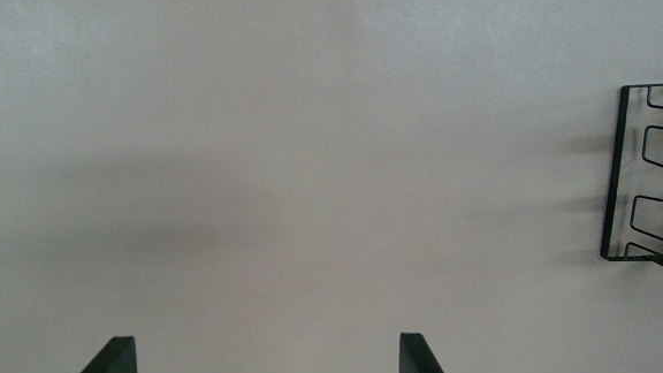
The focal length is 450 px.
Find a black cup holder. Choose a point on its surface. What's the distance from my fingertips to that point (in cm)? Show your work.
Where the fingertips would meet: at (270, 342), depth ≈ 16.4 cm
Black cup holder: at (631, 175), depth ≈ 56.3 cm
Forward = object depth - fingertip depth = 56.3 - 16.4 = 39.9 cm
Right of the fingertips ≈ 43.5 cm
Down from the fingertips ≈ -6.1 cm
Distance = √(forward² + right² + down²) = √(39.9² + 43.5² + (-6.1)²) = 59.3 cm
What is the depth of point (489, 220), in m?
0.577
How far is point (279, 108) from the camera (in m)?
0.547
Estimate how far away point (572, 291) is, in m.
0.599
